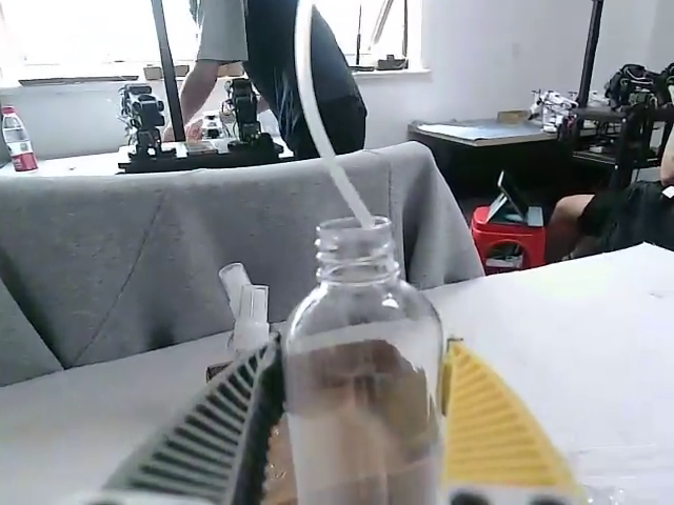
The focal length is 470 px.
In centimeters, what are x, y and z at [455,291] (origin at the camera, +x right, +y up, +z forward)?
(14.8, -4.8, 60.3)

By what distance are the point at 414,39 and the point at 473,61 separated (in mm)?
339

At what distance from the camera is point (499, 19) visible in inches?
96.51

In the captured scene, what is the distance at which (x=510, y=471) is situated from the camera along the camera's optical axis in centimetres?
8.1

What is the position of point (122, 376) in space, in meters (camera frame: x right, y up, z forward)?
(-0.215, -0.122, 0.476)

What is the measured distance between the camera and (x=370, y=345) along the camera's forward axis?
0.110 meters

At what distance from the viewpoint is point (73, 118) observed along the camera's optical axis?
1844 millimetres

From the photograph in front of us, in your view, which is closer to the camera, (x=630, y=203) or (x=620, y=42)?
(x=630, y=203)

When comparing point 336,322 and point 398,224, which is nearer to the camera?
point 336,322

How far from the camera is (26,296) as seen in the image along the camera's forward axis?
0.470 meters

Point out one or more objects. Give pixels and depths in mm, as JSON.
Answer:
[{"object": "bottle", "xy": [363, 358], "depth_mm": 110}]

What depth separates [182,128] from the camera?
149.0cm

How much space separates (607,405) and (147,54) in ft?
7.132

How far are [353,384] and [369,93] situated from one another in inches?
94.54

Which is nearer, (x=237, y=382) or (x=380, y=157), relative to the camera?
(x=237, y=382)

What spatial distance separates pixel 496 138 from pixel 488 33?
871 millimetres

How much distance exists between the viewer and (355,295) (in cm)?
11.2

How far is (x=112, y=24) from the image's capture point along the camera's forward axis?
76.30 inches
